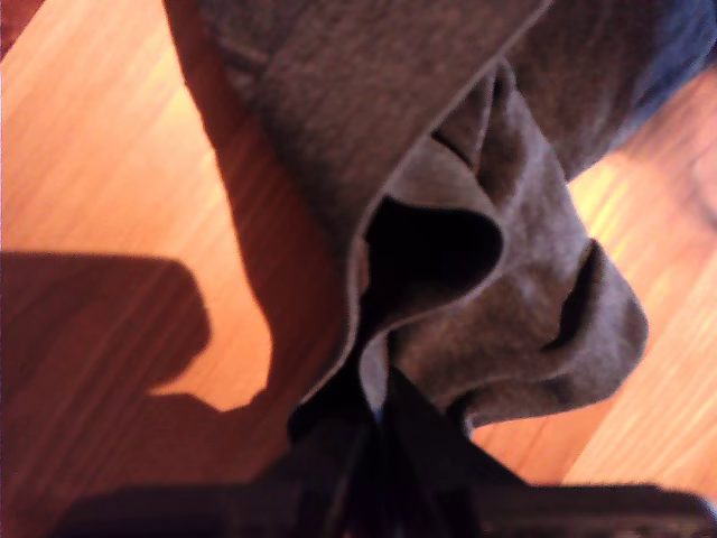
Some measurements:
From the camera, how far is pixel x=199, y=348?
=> 12.7 centimeters.
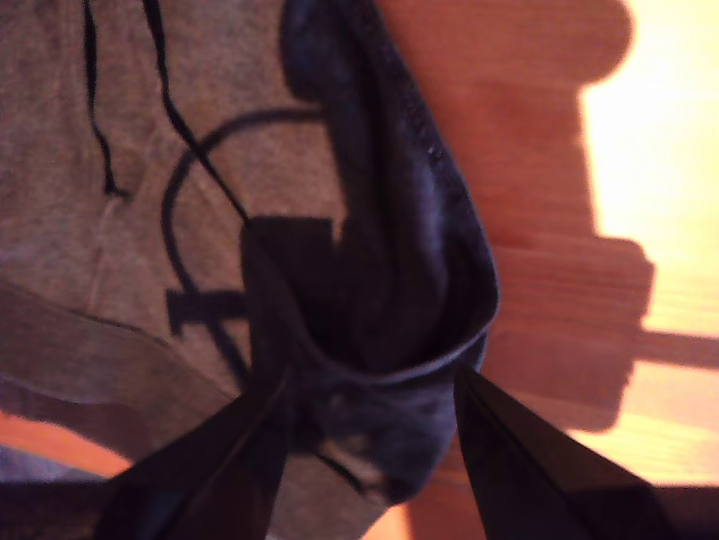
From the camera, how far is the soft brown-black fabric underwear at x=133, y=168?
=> 18.1 centimeters.
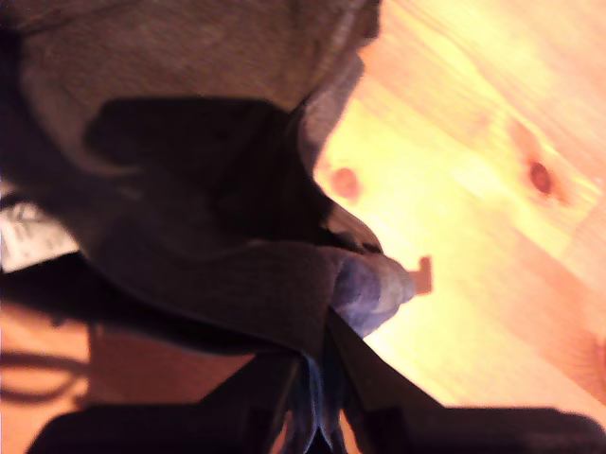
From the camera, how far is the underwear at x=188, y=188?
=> 20.1 centimeters.
